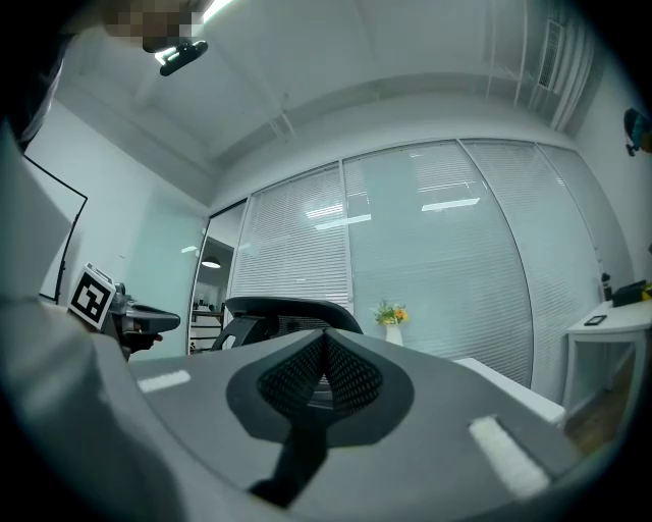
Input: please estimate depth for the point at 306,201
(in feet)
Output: About 4.1 feet.
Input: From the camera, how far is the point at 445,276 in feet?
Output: About 2.3 feet.
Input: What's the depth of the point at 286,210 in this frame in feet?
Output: About 4.3 feet.
